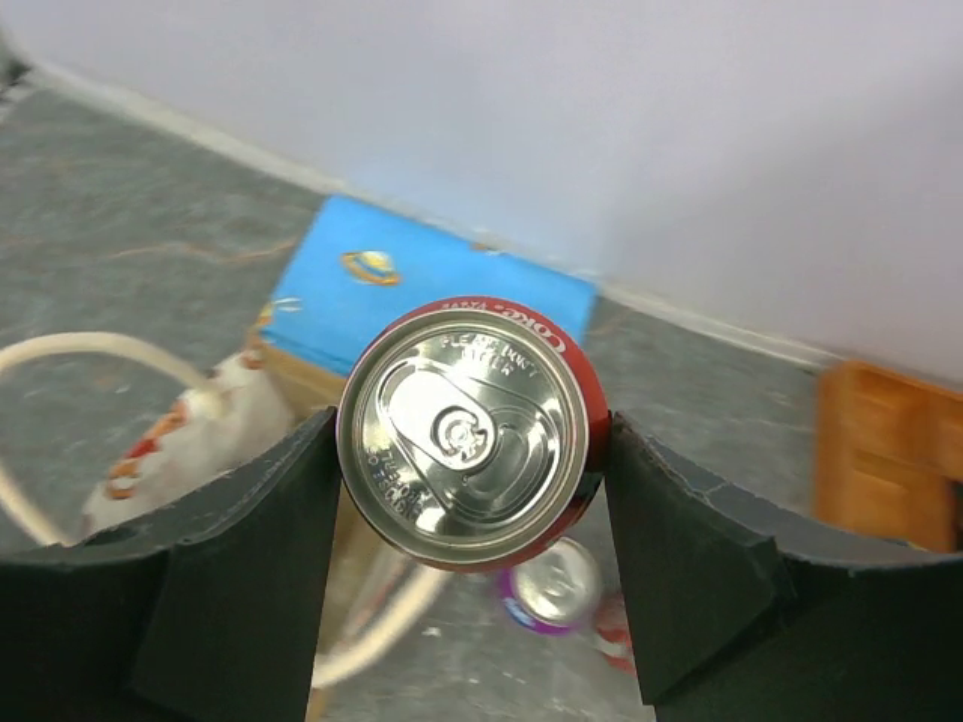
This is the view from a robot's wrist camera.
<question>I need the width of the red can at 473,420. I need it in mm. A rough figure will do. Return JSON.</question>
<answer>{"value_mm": 59}</answer>
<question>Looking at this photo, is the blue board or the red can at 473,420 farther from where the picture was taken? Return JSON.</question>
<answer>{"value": "blue board"}</answer>
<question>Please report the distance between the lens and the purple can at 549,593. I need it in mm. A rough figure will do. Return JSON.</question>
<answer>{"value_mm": 364}</answer>
